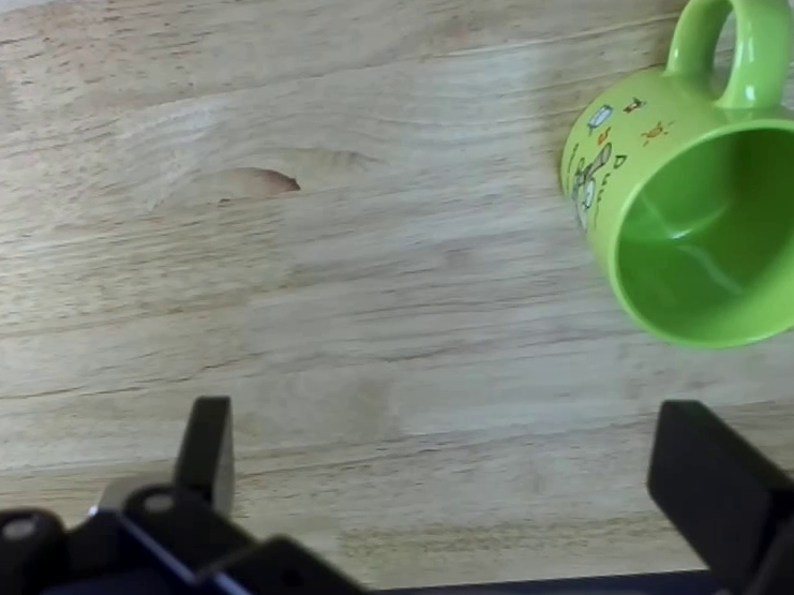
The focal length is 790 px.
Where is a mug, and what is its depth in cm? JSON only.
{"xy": [719, 233], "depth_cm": 34.5}
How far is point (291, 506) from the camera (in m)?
0.480
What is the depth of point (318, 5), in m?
0.336
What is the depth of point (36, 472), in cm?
48.7
